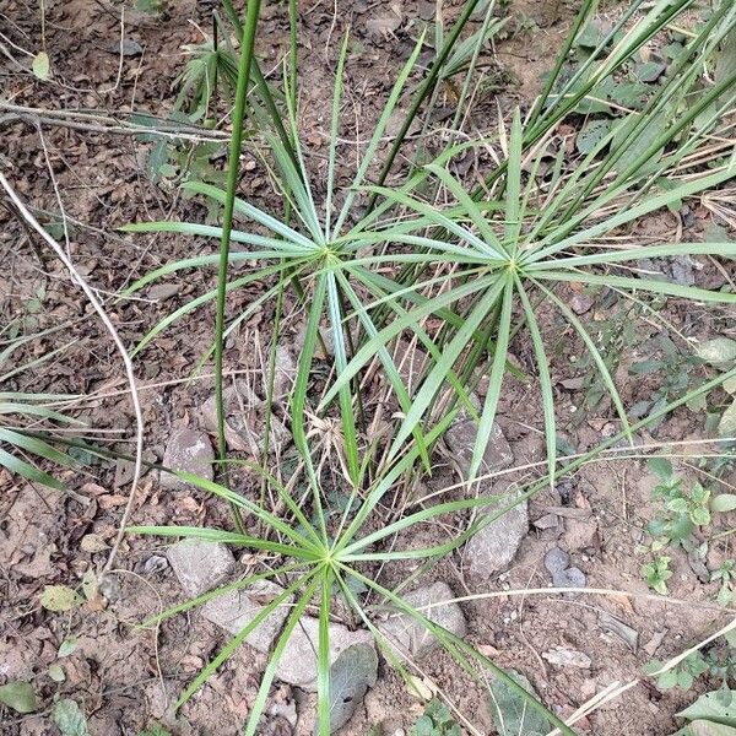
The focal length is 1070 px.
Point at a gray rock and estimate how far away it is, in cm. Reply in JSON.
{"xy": [497, 536], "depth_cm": 119.7}
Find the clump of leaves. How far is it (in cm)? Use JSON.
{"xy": [676, 507], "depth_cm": 115.1}
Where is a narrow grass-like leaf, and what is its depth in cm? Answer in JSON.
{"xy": [542, 383], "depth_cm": 91.8}
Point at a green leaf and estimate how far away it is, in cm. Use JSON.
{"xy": [351, 681], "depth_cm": 111.1}
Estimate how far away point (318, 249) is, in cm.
102.2
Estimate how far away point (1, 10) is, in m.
1.518
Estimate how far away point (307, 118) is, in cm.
150.6
